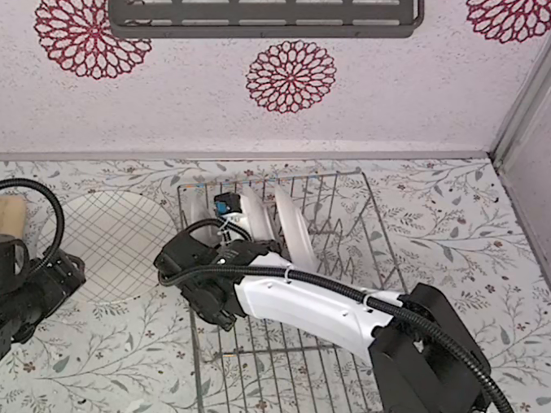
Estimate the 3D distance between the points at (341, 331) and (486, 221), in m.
0.71
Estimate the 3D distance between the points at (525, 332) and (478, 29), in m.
0.53
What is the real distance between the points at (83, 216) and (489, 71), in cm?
80.9
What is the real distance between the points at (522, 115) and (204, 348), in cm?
77.8
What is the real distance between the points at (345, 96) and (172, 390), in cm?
65.1
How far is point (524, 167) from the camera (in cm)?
122.1
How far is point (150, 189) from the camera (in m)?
1.19
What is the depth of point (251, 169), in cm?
121.6
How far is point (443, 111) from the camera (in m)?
1.21
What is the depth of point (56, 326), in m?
1.00
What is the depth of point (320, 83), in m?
1.16
